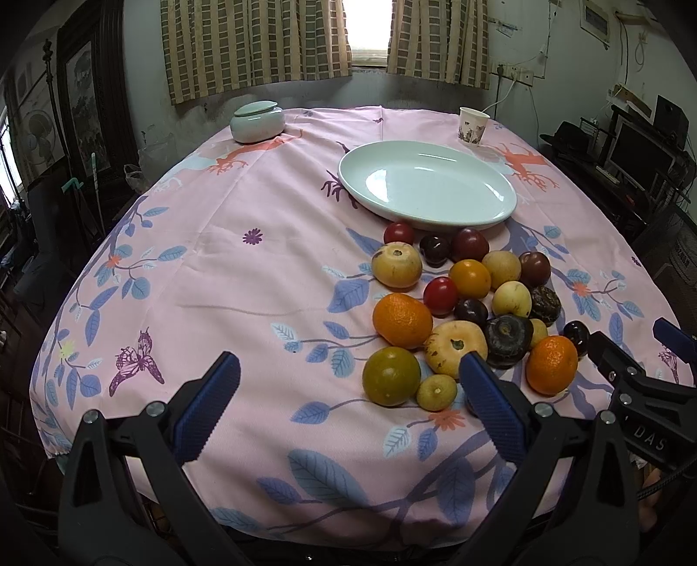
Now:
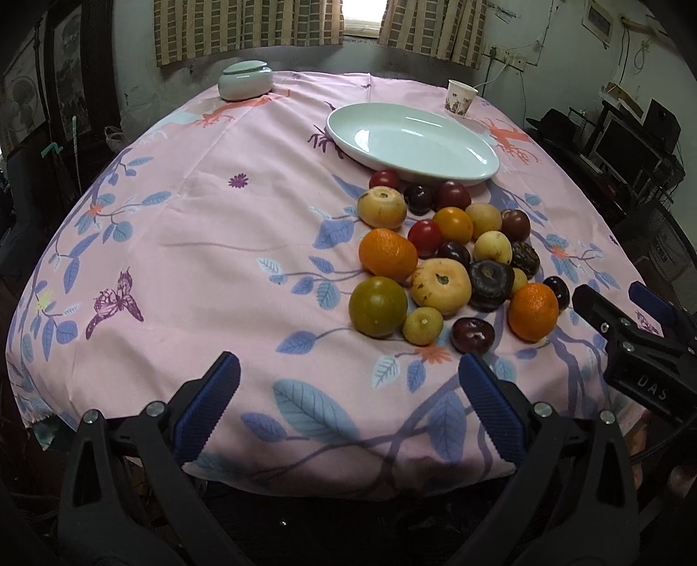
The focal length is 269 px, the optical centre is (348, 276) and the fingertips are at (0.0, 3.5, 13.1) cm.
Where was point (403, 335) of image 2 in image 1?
[417, 402]
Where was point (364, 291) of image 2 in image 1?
[376, 365]
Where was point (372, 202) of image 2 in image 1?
[386, 261]
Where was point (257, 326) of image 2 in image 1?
[273, 395]
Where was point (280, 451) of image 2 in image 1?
[294, 511]
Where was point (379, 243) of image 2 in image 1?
[391, 313]
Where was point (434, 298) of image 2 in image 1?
[449, 365]
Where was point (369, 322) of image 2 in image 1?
[381, 395]
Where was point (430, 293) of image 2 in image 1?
[444, 360]
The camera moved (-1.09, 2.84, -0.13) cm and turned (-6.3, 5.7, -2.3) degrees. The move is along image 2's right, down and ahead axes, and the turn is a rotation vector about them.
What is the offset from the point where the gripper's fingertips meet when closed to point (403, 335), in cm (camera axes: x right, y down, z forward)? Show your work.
In image 1: (417, 402)
Lens distortion: too large to triangulate
Depth: about 18.2 cm
Right of the camera: about 3.8 cm
Down from the camera: about 4.2 cm
Offset = (right, down, depth) - fingertips = (3.8, 4.2, 18.2) - (0.0, 3.5, 13.1) = (3.8, 0.7, 5.1) cm
Between the fingers? no
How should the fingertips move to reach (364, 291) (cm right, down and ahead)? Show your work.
In image 1: (376, 365)
Lens distortion: too large to triangulate
Depth: about 16.7 cm
Right of the camera = (x - centre x) * depth / focal length = (364 - 348) * 16.7 / 269 = 1.0 cm
Down from the camera = (y - centre y) * depth / focal length = (291 - 276) * 16.7 / 269 = 0.9 cm
Offset = (right, down, depth) - fingertips = (1.0, 0.9, 16.7) - (0.0, 3.5, 13.1) = (1.0, -2.6, 3.6) cm
Between the fingers? no
